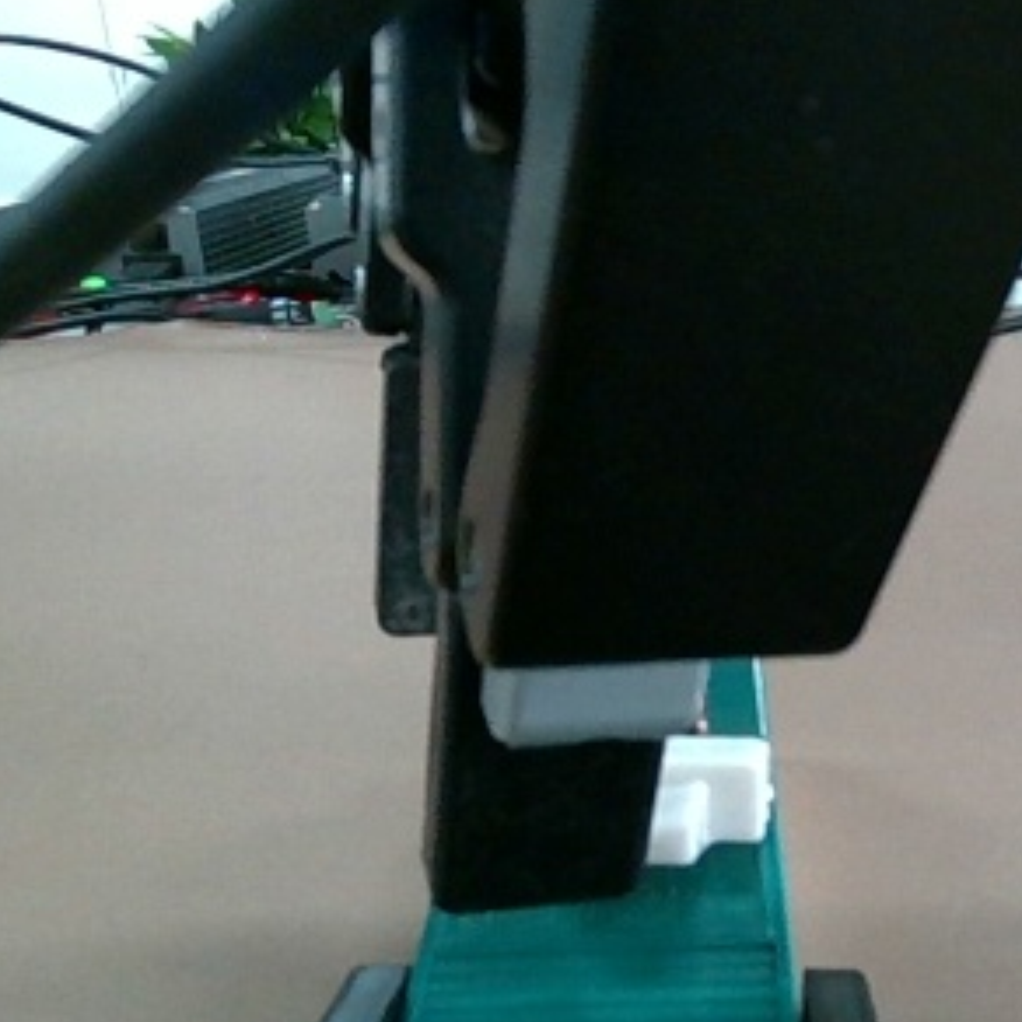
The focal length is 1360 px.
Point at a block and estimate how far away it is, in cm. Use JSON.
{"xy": [715, 803], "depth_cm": 16.1}
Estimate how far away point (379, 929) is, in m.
0.211
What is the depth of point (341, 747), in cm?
26.6
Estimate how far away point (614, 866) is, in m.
0.150
